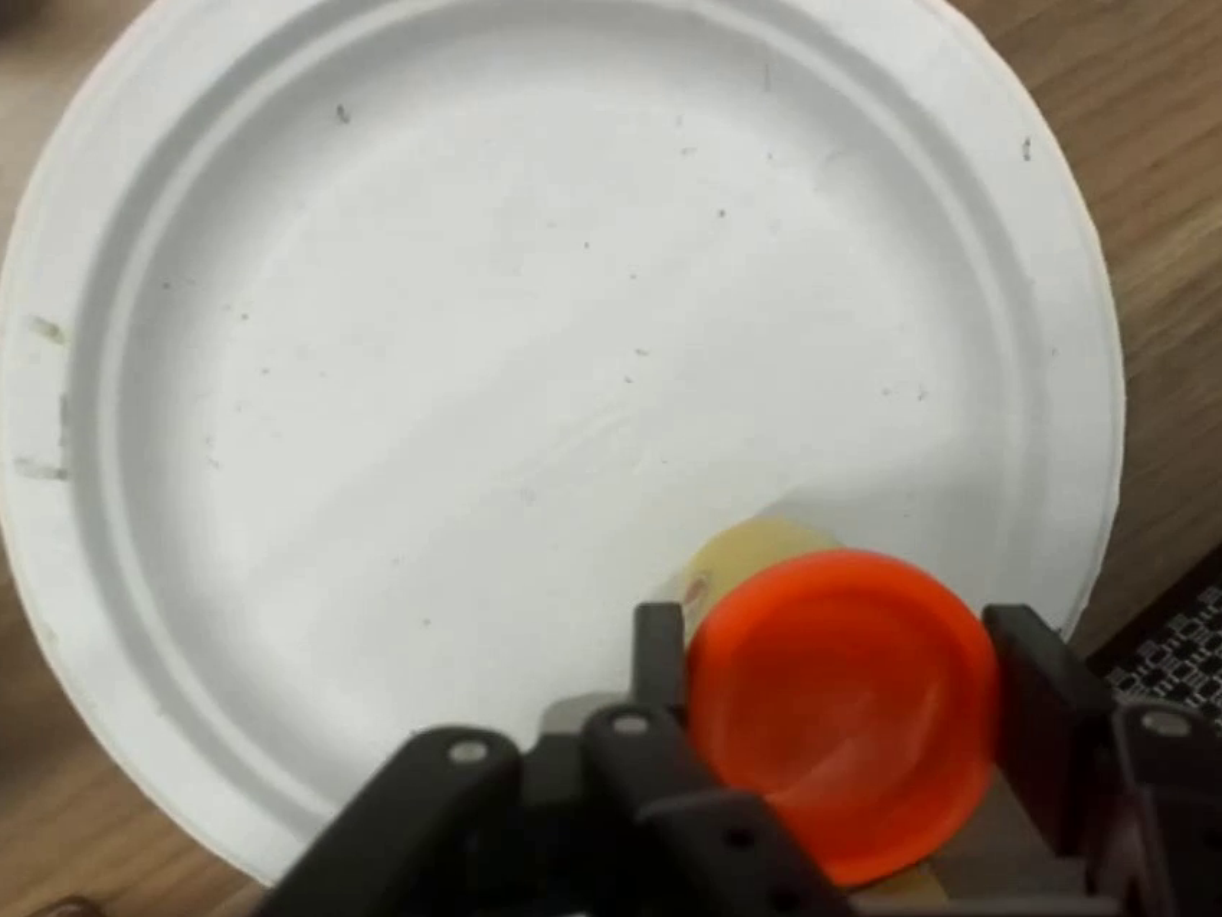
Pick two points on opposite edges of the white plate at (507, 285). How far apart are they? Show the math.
Physical size ≈ 20.9 cm
Edges: (1, 509), (1066, 168)
Apparent size = √((1066 − 1)² + (509 − 168)²) = 1118 px
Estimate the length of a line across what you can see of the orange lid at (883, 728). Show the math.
Physical size ≈ 4.7 cm
Edges: (731, 592), (971, 807)
Apparent size = √((971 − 731)² + (807 − 592)²) = 322 px
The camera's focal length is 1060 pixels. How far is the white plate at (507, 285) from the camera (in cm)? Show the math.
Distance = focal length × physical size / apparent size = 1060 × 20.9 / 1118 = 19.8 cm
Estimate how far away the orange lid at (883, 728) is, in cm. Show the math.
Distance = focal length × physical size / apparent size = 1060 × 4.7 / 322 = 15.5 cm
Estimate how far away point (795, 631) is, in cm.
15.2
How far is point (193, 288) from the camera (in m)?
0.203
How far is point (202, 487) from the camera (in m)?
0.217
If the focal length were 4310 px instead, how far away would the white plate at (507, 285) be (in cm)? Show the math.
Distance = focal length × physical size / apparent size = 4310 × 20.9 / 1118 = 80.6 cm
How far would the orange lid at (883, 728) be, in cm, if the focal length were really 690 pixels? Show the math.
Distance = focal length × physical size / apparent size = 690 × 4.7 / 322 = 10.1 cm
